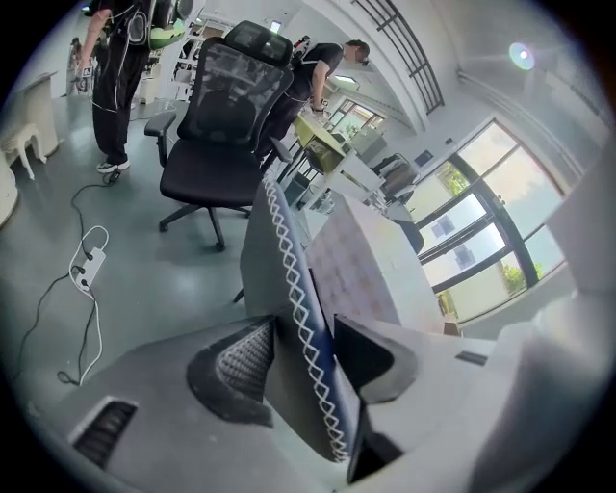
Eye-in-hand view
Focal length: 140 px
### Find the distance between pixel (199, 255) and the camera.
It's 76.3 centimeters away.

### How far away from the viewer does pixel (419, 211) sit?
I'd estimate 303.3 centimeters.

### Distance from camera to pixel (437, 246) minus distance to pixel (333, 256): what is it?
Looks like 221.5 centimeters.

